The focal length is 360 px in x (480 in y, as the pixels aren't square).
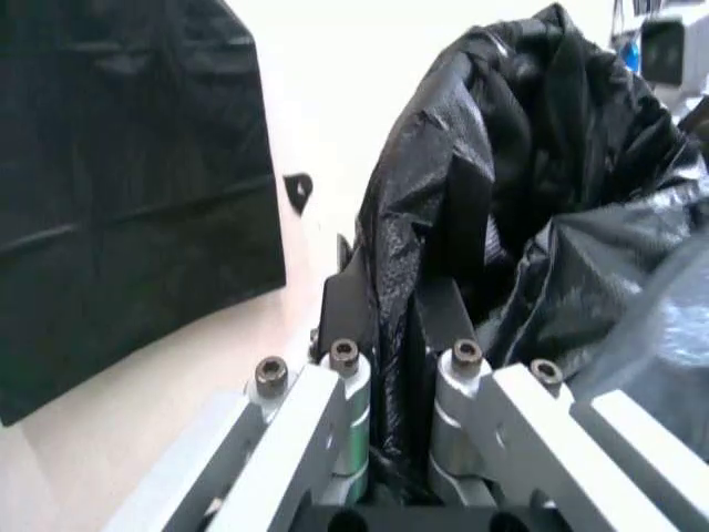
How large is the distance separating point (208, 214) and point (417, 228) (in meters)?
0.358

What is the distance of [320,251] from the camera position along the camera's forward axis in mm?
573

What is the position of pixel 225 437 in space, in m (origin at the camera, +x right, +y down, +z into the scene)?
(-0.025, 0.025, 0.071)

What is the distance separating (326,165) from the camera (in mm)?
548

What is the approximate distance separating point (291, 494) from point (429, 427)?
1.98 inches

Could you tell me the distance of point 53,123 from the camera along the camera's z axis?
30.9cm

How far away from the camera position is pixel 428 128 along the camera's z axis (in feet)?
0.399

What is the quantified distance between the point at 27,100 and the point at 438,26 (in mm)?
601

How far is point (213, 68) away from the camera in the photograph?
39.2 centimetres

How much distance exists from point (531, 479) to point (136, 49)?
1.349 ft

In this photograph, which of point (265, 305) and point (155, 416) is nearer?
point (155, 416)

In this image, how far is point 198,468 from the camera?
0.065 meters

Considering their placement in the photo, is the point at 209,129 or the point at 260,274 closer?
the point at 209,129

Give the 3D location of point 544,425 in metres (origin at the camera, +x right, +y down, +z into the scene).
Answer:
(0.035, 0.021, 0.066)

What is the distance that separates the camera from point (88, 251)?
0.344m

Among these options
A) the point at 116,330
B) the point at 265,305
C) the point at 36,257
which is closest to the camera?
the point at 36,257

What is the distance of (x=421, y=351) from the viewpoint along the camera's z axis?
0.318 ft
